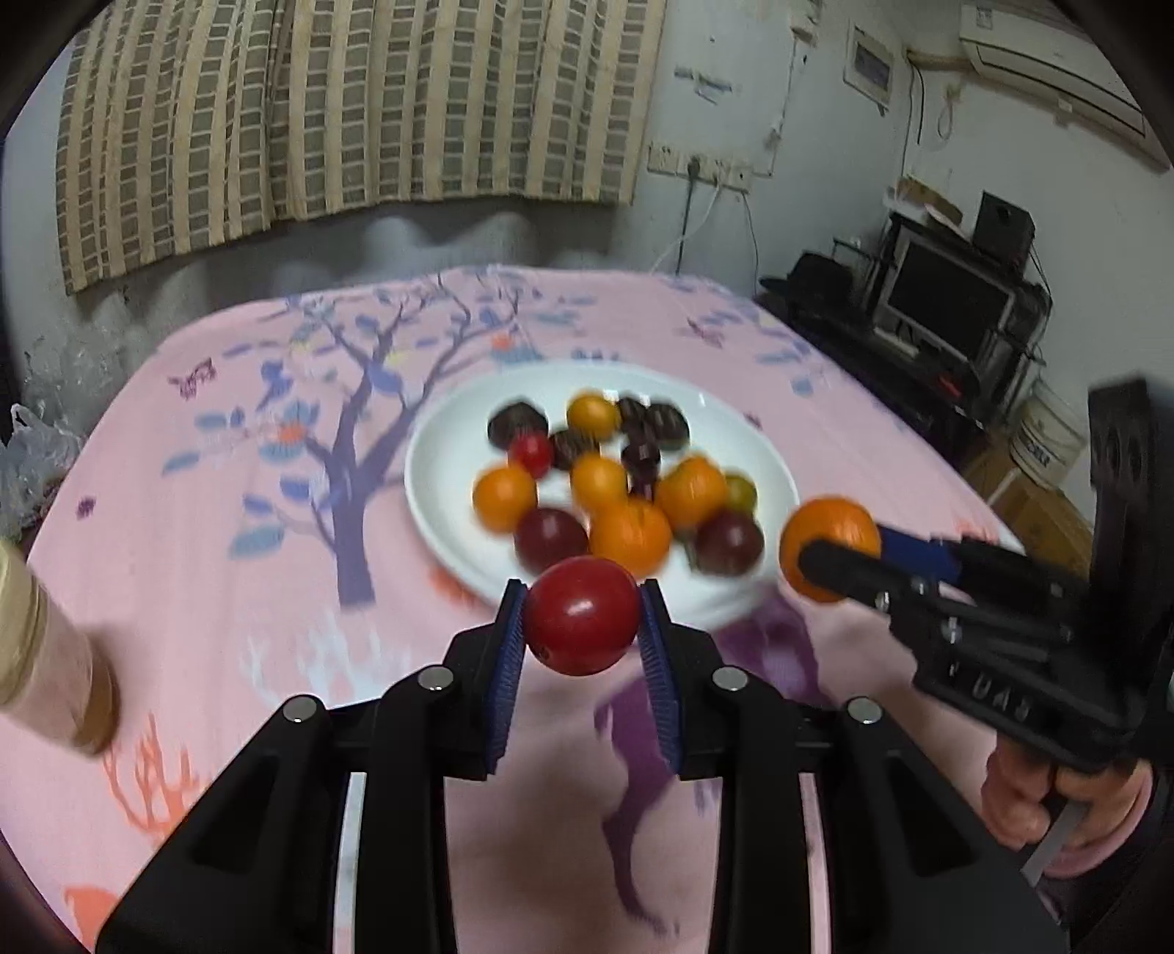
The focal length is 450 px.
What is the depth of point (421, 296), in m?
0.510
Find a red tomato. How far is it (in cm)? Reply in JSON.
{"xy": [580, 614], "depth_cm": 10.2}
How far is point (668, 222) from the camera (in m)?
1.054
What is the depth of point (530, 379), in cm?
35.8
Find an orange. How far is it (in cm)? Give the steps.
Location: (629, 534)
Endpoints: (597, 516), (668, 553)
Span in the image = √((668 - 597)² + (553 - 516)²) = 80 px
Actual span ≈ 4.2 cm
Distance from the camera = focal length × actual span / span in the image = 450 × 4.2 / 80 = 23.6 cm
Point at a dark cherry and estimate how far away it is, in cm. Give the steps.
Location: (515, 419)
Endpoints: (487, 435), (541, 413)
Span in the image = √((541 - 487)² + (435 - 413)²) = 58 px
Actual span ≈ 4.1 cm
Distance from the camera = focal length × actual span / span in the image = 450 × 4.1 / 58 = 31.8 cm
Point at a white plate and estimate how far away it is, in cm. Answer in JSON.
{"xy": [450, 448], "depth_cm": 29.6}
